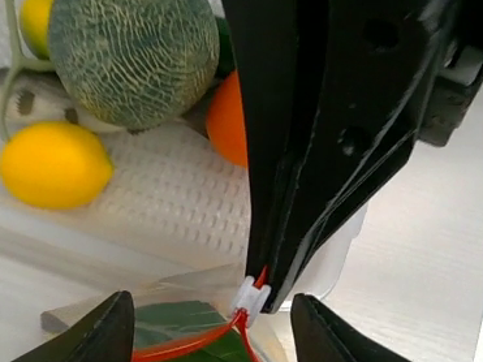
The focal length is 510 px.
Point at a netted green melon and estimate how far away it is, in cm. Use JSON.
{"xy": [133, 30], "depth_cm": 31.6}
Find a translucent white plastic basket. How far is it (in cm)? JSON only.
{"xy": [171, 215], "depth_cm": 42.3}
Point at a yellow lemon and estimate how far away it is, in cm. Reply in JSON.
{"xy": [34, 13], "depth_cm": 39.7}
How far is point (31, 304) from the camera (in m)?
0.412
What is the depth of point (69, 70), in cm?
33.8
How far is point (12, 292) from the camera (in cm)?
41.5
